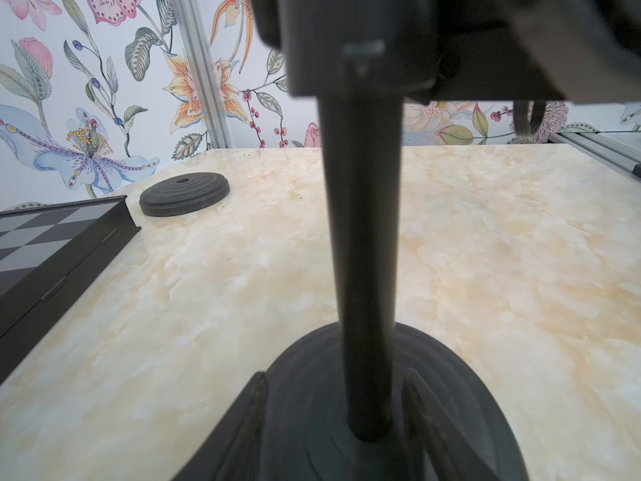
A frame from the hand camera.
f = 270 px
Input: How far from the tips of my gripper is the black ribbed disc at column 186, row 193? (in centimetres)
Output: Looks like 32.4 cm.
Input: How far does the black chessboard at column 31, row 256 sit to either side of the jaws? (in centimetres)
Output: Close to 22.2 cm to the left.
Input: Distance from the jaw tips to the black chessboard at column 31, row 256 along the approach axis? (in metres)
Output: 0.106 m along the approach axis.
